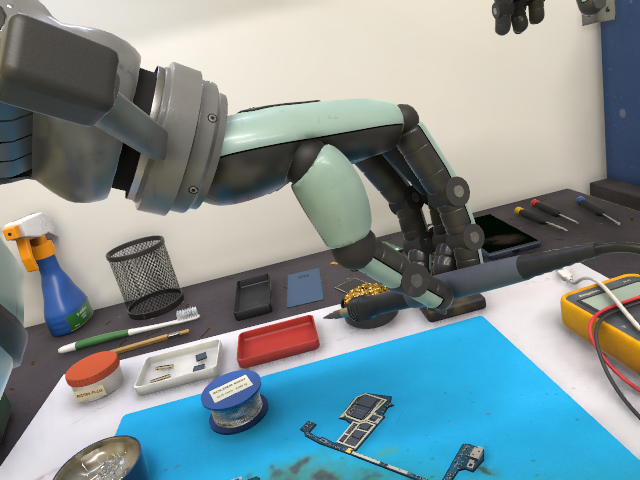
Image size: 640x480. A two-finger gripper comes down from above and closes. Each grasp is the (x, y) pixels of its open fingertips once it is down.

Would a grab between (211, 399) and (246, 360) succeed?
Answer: No

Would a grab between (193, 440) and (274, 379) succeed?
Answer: Yes

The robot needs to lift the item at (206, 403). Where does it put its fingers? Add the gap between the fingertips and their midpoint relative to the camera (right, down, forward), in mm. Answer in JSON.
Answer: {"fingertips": [[195, 425], [277, 392]], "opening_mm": 74, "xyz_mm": [-71, 144, 421]}

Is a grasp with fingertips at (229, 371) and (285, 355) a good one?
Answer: No

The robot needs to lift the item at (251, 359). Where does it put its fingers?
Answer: [[247, 380], [267, 347]]

